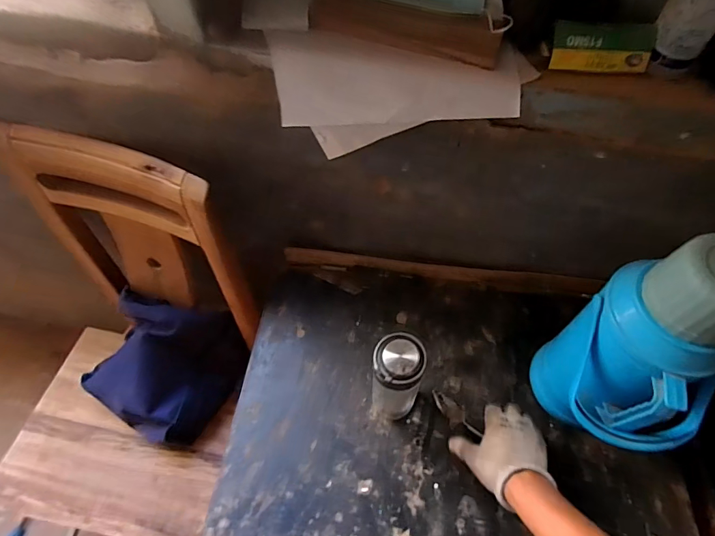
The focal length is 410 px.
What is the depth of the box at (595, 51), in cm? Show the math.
Endpoints: (552, 46), (653, 49)
Actual size ≈ 11.7 cm
Apparent size = √((653 − 552)² + (49 − 46)²) = 101 px
Distance from the camera = focal length × actual size ÷ apparent size = 410 × 11.7 ÷ 101 = 47.5 cm
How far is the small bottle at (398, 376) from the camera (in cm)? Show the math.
Endpoints: (401, 332), (398, 420)
Actual size ≈ 12.8 cm
Apparent size = √((401 − 398)² + (420 − 332)²) = 88 px
Distance from the camera = focal length × actual size ÷ apparent size = 410 × 12.8 ÷ 88 = 59.6 cm
